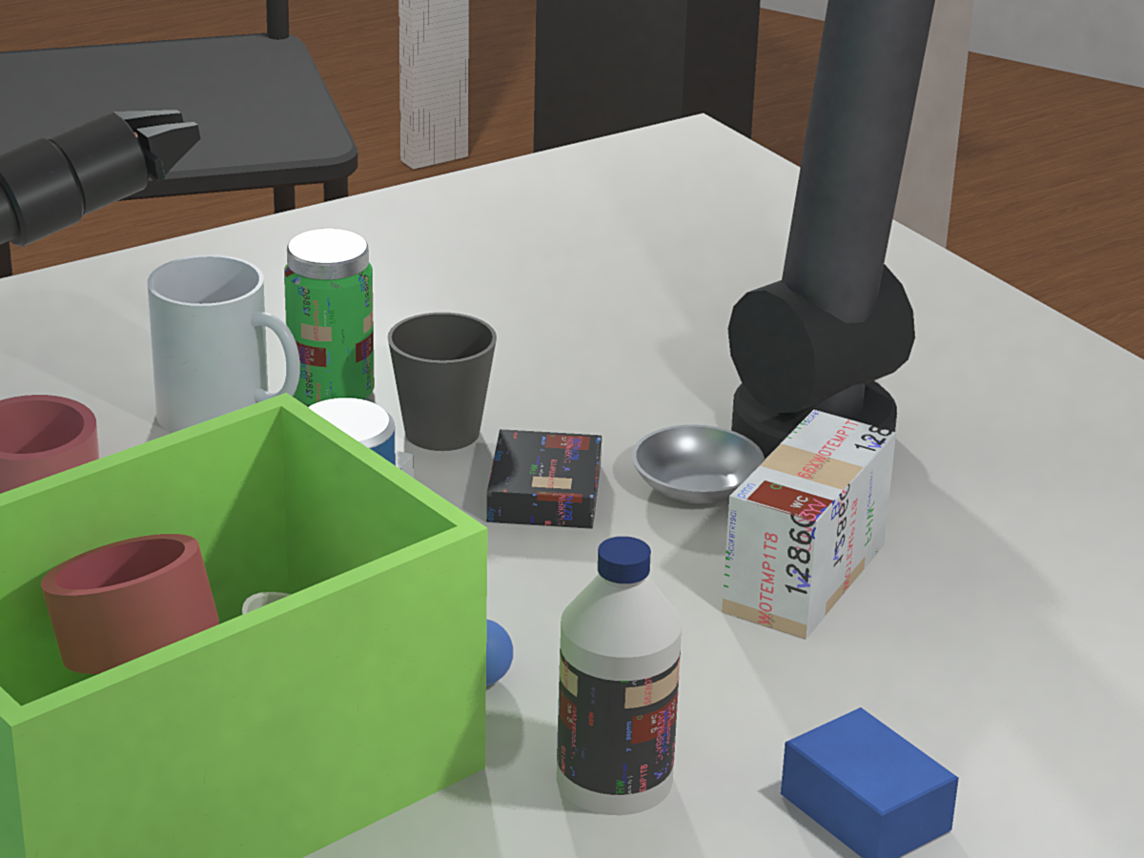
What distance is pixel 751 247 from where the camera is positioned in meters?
2.083

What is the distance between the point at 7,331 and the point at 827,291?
26.33 inches

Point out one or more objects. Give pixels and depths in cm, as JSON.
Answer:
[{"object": "bowl", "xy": [696, 461], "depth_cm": 174.9}]

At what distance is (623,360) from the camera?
74.57 inches

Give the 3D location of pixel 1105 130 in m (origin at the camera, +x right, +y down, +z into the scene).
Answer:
(0.896, -0.502, 4.026)

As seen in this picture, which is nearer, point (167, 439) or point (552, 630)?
point (167, 439)

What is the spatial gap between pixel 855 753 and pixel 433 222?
85.7 centimetres

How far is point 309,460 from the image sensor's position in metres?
1.463

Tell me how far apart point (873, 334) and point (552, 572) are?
297 millimetres

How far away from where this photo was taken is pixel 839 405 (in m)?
1.740

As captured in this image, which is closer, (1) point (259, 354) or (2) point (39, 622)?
(2) point (39, 622)

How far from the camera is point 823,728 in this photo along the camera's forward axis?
4.633 ft

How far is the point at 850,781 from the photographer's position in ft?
4.493

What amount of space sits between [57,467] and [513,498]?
31.6cm

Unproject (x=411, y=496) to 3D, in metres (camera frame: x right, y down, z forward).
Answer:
(-0.093, 0.039, 1.383)

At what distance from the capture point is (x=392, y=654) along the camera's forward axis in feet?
4.406

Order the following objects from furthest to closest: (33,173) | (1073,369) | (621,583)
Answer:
(1073,369), (33,173), (621,583)

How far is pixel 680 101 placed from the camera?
341.9 cm
